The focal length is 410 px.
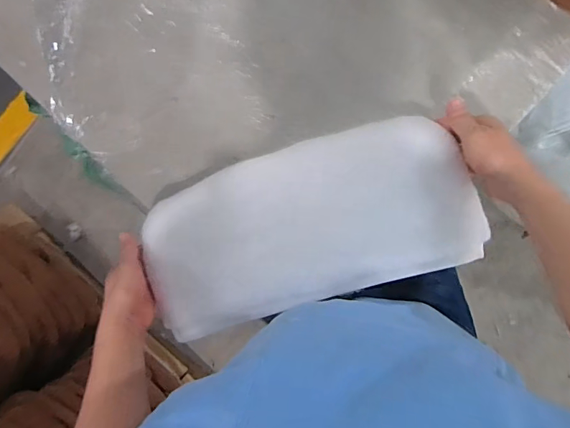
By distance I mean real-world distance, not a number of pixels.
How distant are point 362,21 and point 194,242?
0.403 metres

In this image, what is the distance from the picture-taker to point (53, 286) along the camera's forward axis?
4.241 ft

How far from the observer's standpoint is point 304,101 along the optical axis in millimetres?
633

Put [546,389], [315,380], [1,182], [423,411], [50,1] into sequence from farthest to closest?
1. [1,182]
2. [546,389]
3. [50,1]
4. [315,380]
5. [423,411]

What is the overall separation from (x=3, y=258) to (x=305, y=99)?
43.78 inches

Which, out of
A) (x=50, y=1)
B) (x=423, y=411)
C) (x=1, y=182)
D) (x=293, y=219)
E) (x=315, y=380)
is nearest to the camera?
(x=423, y=411)

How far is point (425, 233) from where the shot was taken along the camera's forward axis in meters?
0.549

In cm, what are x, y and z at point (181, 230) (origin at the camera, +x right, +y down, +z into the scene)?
(-14.2, 2.3, 57.0)

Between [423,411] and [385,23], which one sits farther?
[385,23]

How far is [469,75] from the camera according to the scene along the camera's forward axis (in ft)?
1.912

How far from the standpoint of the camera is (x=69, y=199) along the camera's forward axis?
5.141 feet

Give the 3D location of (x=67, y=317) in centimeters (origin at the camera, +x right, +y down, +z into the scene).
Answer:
(-66.3, 31.6, 125.7)

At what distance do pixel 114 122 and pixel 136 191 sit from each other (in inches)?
4.57

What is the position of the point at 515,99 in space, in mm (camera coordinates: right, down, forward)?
(330, -164, 592)

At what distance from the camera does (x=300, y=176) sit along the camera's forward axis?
1.899ft

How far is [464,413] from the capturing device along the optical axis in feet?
0.828

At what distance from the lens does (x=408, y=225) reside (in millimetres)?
553

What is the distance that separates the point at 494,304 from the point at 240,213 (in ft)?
3.530

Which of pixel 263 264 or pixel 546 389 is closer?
pixel 263 264

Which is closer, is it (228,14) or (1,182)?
(228,14)

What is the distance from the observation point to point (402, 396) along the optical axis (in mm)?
279

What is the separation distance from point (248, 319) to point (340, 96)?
35.9 centimetres
